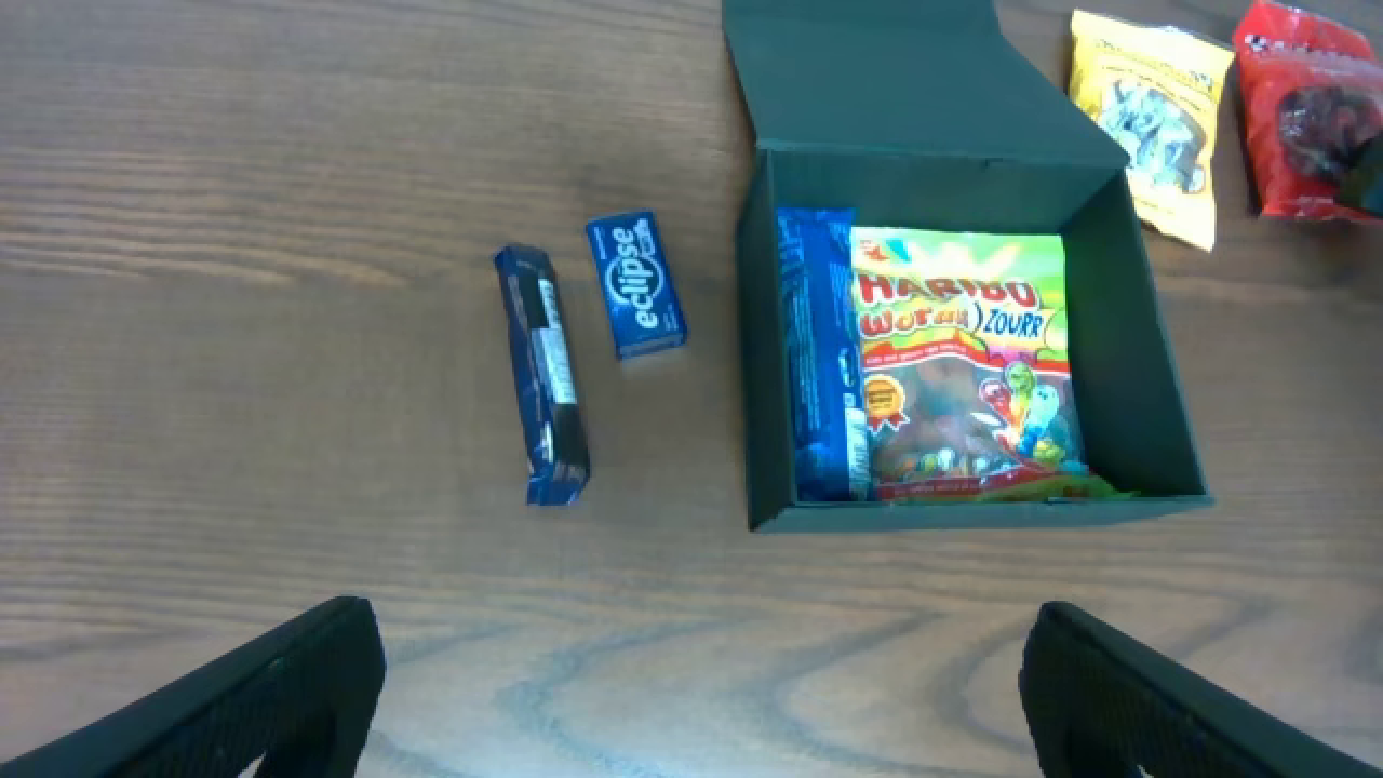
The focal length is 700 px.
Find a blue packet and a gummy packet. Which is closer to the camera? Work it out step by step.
Blue packet: at (545, 387), depth ≈ 34.8 cm
Gummy packet: at (1146, 68), depth ≈ 46.8 cm
Comparison: 34.8 < 46.8
Closer to the camera: blue packet
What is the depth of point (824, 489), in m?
0.333
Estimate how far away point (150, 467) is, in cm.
34.5
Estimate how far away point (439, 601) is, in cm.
34.0
